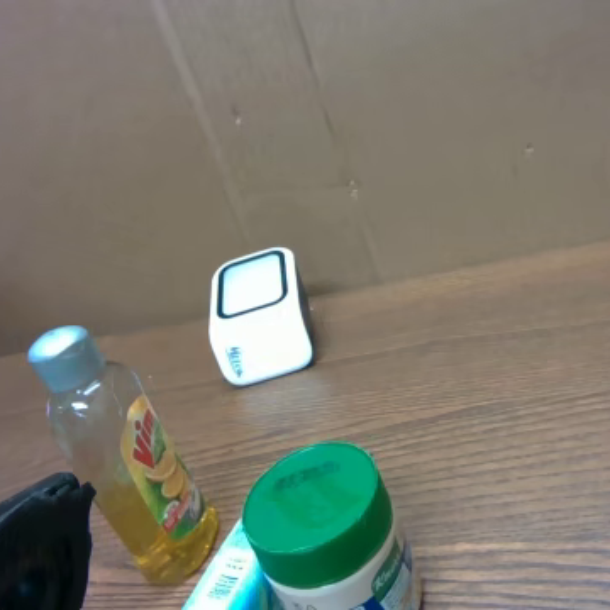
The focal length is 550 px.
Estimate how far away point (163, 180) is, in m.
0.650
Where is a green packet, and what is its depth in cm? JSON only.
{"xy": [236, 576], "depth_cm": 26.4}
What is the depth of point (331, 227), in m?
0.643
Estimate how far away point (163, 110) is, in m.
0.610
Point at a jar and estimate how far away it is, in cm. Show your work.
Location: (329, 544)
Edges: (261, 568), (393, 515)
Span in the image = √((393 - 261)² + (568 - 515)²) = 142 px
Actual span ≈ 6.1 cm
Distance = focal length × actual span / span in the image = 550 × 6.1 / 142 = 23.6 cm
